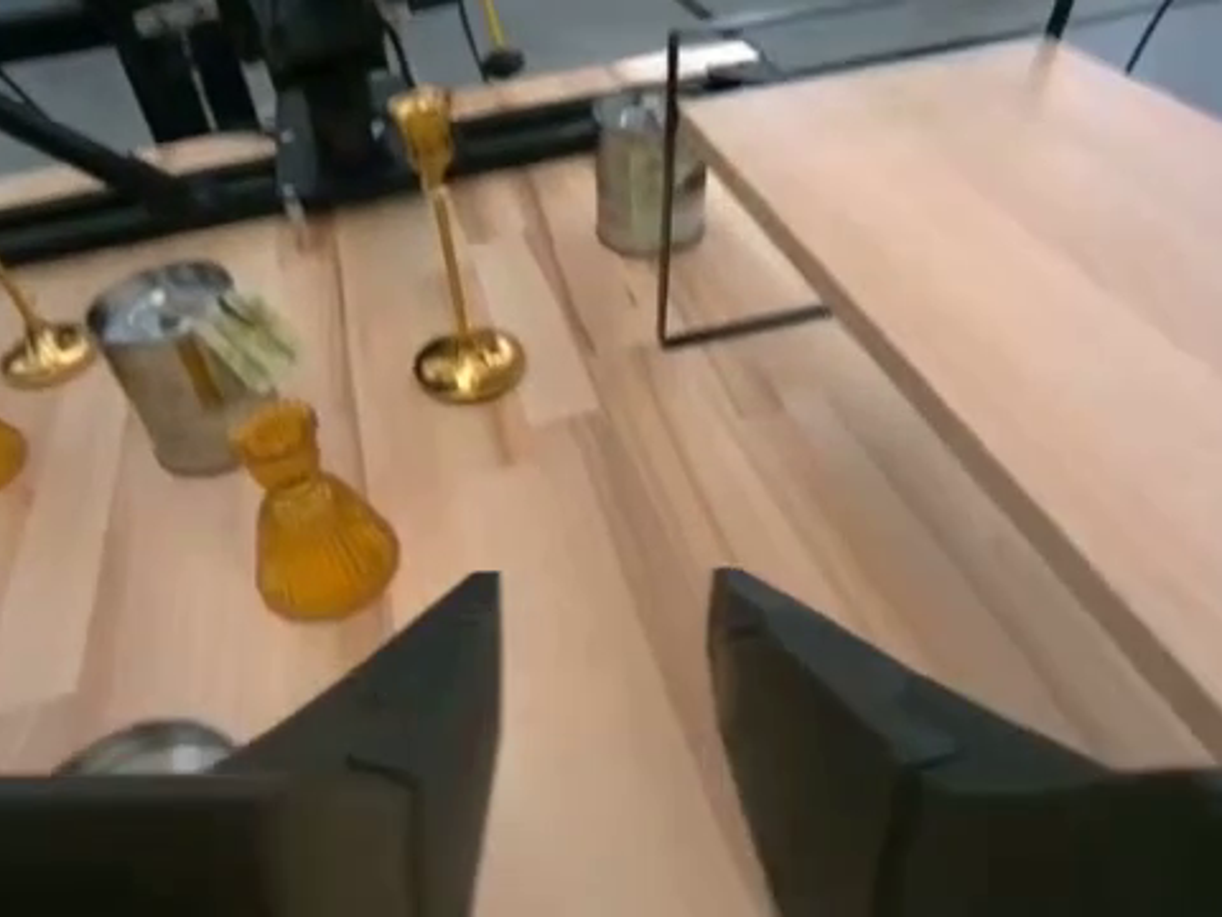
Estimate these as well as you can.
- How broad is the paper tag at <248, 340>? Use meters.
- 0.047 meters.
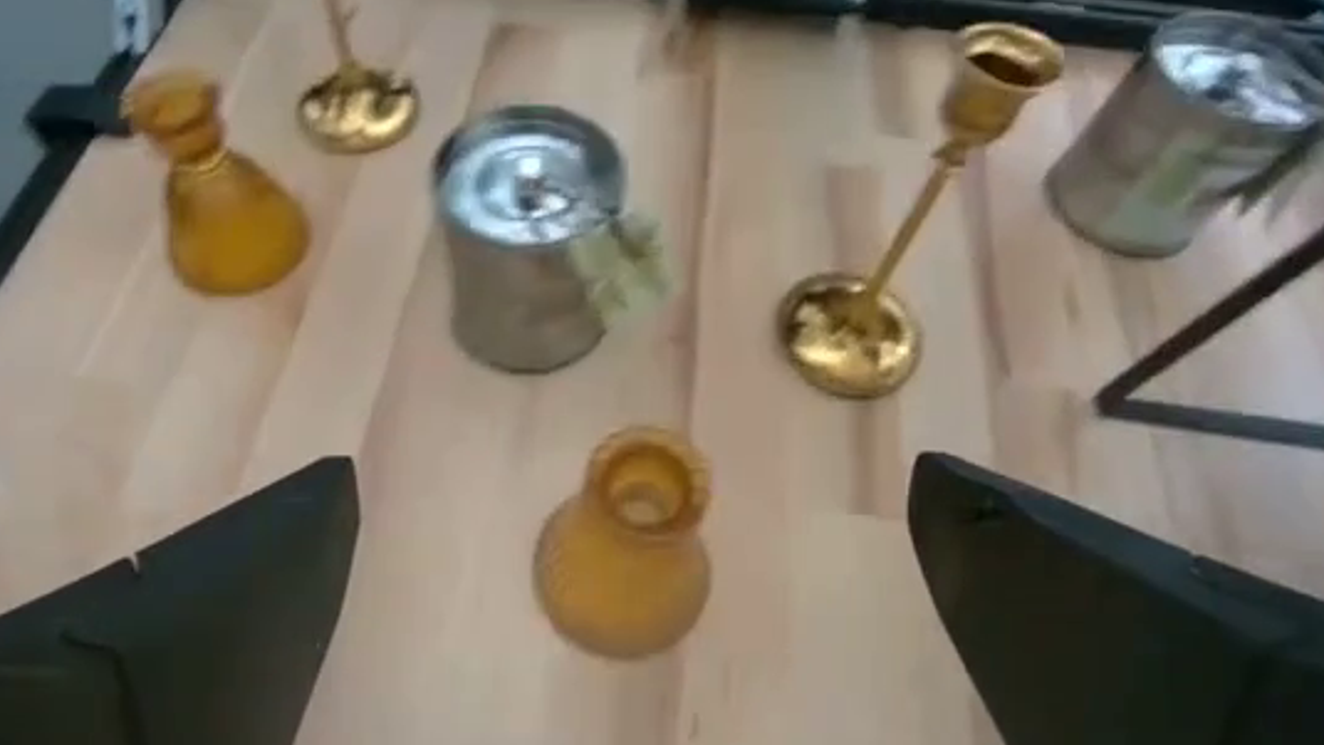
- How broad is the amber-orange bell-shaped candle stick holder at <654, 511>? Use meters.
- 0.063 meters.
